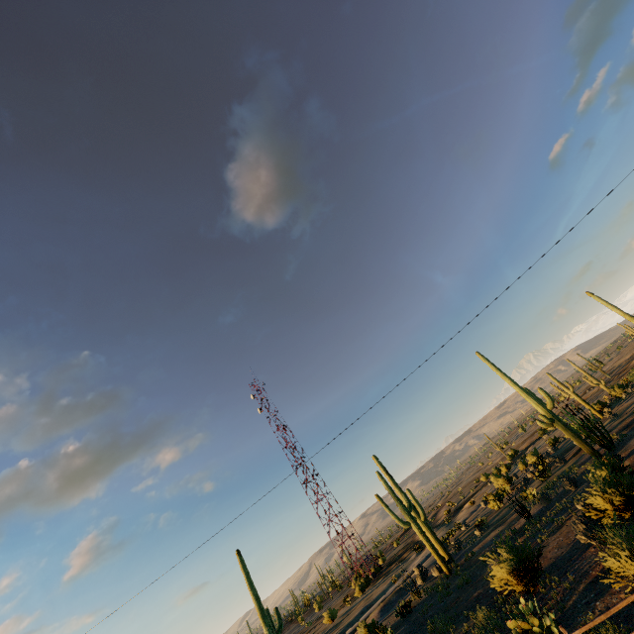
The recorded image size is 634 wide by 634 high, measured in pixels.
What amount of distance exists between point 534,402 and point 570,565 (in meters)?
13.9

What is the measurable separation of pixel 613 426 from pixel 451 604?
23.4 m

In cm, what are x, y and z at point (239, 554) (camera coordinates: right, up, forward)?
(-575, -1753, 2342)

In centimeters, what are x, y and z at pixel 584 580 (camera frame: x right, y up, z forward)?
(898, -882, 1062)

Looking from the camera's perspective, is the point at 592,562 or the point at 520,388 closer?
the point at 592,562

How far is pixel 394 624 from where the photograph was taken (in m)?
21.8

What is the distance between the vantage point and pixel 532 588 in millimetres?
12461

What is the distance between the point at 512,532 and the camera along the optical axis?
2092cm

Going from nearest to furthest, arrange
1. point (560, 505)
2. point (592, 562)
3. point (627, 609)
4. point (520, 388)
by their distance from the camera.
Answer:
point (627, 609), point (592, 562), point (560, 505), point (520, 388)

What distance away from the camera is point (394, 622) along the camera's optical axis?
73.2 ft

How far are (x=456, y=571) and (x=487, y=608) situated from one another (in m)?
8.86

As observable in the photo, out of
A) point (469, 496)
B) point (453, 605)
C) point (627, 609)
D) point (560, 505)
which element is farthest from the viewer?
point (469, 496)

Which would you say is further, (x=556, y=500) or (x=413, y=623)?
(x=556, y=500)

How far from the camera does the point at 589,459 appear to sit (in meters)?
24.6

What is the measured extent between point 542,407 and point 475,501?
45.4 meters

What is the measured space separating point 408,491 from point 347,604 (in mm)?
45478

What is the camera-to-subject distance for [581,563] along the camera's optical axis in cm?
1181

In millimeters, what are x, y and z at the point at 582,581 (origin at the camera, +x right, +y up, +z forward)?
(8895, -8862, 10602)

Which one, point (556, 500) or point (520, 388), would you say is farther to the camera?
point (520, 388)

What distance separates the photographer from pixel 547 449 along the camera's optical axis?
2073 inches

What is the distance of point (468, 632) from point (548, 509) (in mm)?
11434

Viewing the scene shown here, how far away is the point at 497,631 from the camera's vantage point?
459 inches

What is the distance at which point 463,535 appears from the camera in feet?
112
